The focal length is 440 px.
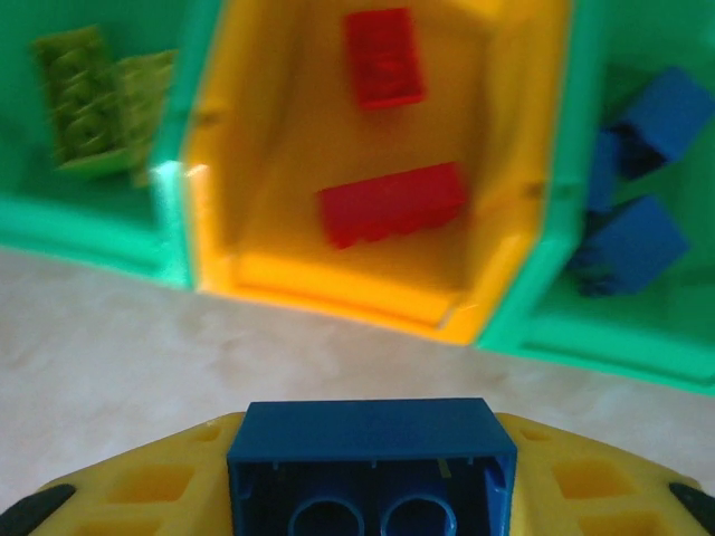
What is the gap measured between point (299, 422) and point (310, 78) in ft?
0.641

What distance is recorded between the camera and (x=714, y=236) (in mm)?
210

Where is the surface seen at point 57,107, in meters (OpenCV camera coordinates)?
(-0.139, -0.077, 0.202)

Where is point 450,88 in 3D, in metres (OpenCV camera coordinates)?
(0.049, -0.098, 0.232)

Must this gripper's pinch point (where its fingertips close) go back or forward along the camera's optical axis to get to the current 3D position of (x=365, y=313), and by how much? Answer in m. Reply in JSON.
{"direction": "forward", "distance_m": 0.095}

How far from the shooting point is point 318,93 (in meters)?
0.227

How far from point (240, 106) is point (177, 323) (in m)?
0.114

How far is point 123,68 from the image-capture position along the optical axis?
20.4 cm

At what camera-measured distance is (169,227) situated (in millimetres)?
165

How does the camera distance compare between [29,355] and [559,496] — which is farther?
[29,355]

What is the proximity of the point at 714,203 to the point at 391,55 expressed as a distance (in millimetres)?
175

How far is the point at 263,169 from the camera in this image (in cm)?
21.1

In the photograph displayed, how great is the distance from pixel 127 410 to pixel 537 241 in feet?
0.651

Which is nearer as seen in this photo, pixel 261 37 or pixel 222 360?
pixel 261 37

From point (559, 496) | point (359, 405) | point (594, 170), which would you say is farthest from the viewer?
point (594, 170)

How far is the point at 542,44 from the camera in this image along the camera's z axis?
15.8 cm

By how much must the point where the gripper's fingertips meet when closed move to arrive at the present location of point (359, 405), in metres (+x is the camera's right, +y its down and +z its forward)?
(0.000, -0.009, -0.007)

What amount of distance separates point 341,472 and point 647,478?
47 mm

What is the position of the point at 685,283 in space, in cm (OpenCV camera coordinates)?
(16.7, 0.5, 22.1)

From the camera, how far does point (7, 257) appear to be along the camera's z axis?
0.215m

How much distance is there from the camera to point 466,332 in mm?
186

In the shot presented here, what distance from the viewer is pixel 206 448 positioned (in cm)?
7.5

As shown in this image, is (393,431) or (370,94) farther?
(370,94)

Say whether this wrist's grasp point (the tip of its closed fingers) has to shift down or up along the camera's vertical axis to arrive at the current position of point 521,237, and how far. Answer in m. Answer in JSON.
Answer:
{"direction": "up", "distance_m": 0.047}

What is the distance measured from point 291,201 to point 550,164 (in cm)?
12.1

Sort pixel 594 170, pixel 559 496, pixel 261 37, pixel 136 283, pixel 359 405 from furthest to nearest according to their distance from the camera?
pixel 136 283
pixel 594 170
pixel 261 37
pixel 359 405
pixel 559 496

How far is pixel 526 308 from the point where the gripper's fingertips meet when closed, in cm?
10.1
